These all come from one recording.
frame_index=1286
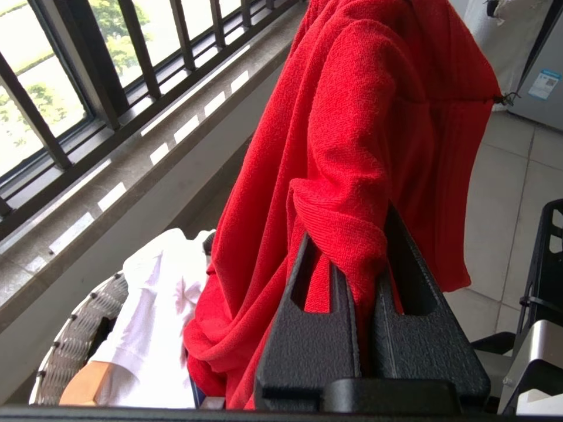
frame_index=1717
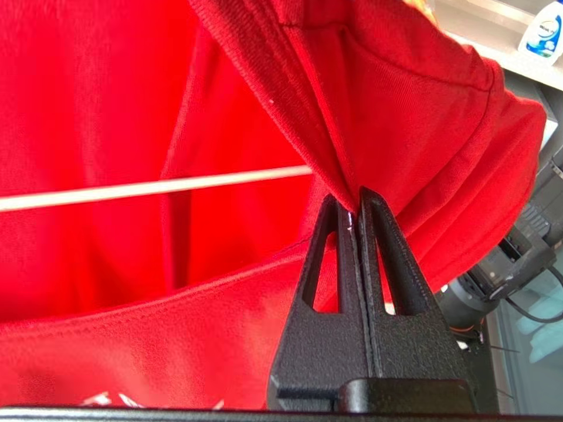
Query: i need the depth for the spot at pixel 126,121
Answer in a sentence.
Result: In camera coordinates, the spot at pixel 126,121 has a depth of 16.9 centimeters.
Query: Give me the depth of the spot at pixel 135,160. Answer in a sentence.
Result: The camera sees the spot at pixel 135,160 at a depth of 17.7 centimeters.
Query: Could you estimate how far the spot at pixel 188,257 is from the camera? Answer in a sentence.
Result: The estimated depth of the spot at pixel 188,257 from the camera is 19.4 centimeters.
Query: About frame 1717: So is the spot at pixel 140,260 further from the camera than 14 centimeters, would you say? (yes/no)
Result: yes
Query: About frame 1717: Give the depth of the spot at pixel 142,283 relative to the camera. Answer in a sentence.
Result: Looking through the camera, the spot at pixel 142,283 is about 19.8 centimeters away.
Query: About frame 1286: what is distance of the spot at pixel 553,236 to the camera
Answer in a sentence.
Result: The photo places the spot at pixel 553,236 at a depth of 56.1 centimeters.
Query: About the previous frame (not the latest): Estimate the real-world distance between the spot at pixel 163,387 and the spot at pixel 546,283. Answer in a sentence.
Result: The distance from the spot at pixel 163,387 to the spot at pixel 546,283 is 57.2 centimeters.
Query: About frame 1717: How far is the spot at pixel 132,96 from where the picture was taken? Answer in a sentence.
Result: The spot at pixel 132,96 appears at a camera distance of 16.6 centimeters.
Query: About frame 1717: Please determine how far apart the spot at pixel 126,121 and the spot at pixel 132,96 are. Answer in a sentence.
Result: The estimated distance from the spot at pixel 132,96 to the spot at pixel 126,121 is 1.1 centimeters.
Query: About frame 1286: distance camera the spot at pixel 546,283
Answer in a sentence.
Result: The camera sees the spot at pixel 546,283 at a depth of 50.6 centimeters.
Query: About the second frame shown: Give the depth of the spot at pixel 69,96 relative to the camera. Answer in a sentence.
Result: The range from the camera to the spot at pixel 69,96 is 16.2 centimeters.
